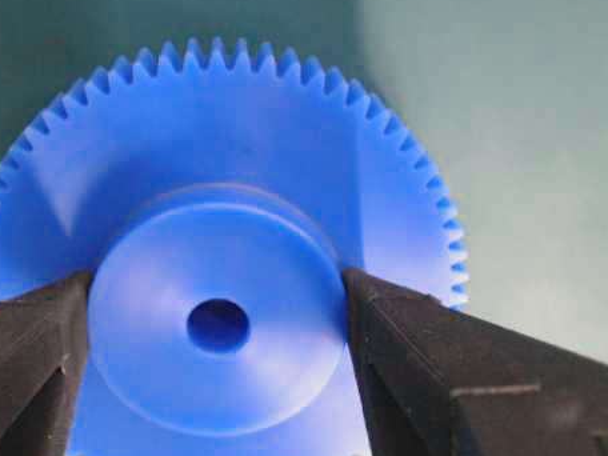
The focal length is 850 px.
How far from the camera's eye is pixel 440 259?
169 mm

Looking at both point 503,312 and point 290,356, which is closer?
point 290,356

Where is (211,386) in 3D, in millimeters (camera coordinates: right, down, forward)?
(-17, 30, 158)

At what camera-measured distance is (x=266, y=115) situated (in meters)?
0.160

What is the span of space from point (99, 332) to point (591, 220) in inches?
4.88

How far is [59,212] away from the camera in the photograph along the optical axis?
0.524 feet

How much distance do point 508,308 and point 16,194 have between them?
0.412 feet

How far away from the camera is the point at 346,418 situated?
168 millimetres

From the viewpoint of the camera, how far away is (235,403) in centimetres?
15.9

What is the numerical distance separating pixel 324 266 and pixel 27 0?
0.088 m

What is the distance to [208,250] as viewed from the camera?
0.501ft

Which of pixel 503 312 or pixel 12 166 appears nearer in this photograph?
pixel 12 166

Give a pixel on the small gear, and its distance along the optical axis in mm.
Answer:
[219,324], 161 mm

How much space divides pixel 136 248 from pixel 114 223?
1.2 centimetres

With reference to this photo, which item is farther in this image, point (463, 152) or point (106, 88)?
point (463, 152)

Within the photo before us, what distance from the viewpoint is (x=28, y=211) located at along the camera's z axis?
160 mm

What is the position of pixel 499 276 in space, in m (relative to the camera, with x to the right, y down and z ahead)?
(0.049, 0.012, 0.215)

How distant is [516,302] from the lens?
0.219 meters
